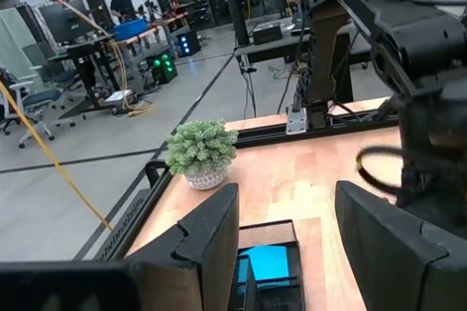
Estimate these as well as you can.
Q1. Is the green spiky plant located at <201, 149> small enough across to fit a 34 cm opening? Answer yes or no.
A1. Yes

